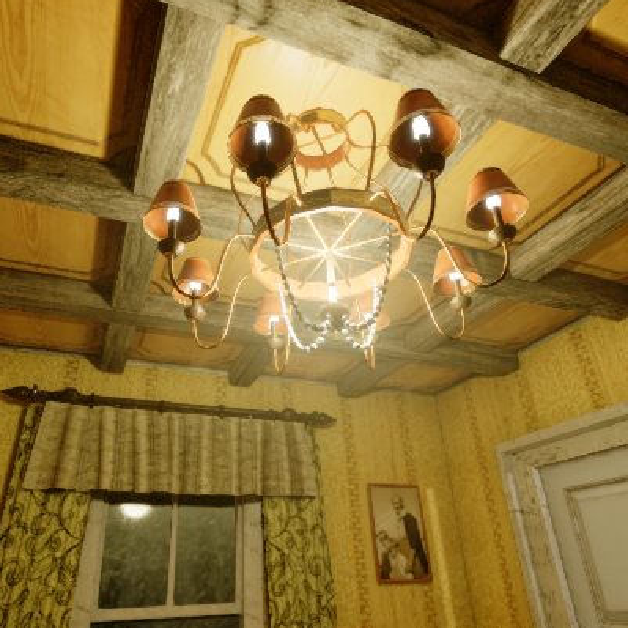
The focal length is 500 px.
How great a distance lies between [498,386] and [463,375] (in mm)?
316

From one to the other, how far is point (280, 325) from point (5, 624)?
1993mm

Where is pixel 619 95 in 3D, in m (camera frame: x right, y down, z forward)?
(0.92, -0.66, 1.64)

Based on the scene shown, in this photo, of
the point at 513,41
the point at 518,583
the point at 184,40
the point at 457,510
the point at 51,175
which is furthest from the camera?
the point at 457,510

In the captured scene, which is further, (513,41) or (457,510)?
(457,510)

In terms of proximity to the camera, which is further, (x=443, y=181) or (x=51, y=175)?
(x=443, y=181)

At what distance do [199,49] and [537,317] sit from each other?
8.13ft

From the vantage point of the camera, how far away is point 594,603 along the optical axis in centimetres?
279

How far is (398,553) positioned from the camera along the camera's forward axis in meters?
3.40

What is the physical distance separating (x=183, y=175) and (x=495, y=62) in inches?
41.9

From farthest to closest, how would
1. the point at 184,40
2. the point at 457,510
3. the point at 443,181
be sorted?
the point at 457,510
the point at 443,181
the point at 184,40

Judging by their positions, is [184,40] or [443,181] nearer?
[184,40]

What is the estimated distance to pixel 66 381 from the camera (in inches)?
117

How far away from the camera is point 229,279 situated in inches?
97.4

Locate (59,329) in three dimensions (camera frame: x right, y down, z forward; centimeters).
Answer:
(-149, 9, 281)

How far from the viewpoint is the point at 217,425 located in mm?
3099

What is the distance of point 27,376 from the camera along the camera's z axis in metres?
2.89

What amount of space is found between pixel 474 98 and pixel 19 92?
135cm

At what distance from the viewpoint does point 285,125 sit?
1.06m

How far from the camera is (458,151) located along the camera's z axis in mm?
1707

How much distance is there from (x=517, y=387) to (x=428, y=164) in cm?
273

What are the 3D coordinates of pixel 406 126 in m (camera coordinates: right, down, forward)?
(0.21, -0.43, 1.22)

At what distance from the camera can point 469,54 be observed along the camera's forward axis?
4.56ft
